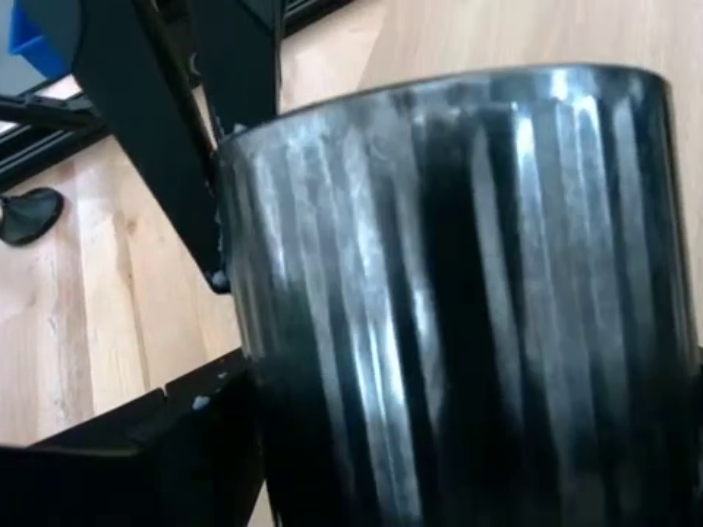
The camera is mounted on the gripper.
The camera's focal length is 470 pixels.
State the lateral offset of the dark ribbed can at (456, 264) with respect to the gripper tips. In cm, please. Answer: Left: 0.5 cm
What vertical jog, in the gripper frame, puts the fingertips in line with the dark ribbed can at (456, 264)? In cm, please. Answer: Up: 3.5 cm
